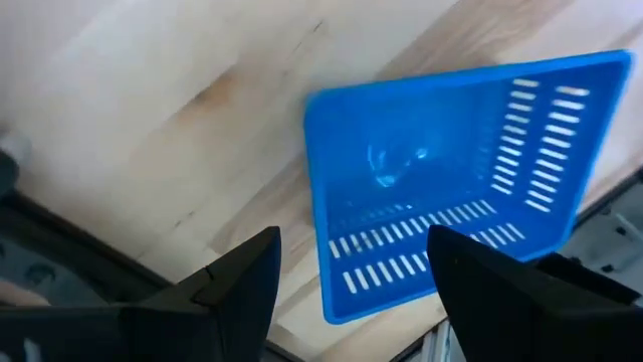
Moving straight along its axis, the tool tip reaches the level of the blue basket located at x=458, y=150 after 115 millimeters.
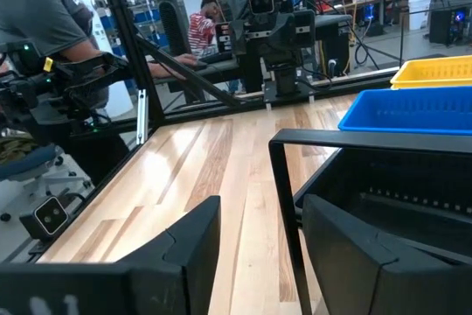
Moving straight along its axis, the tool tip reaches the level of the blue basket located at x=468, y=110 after 190 millimeters.
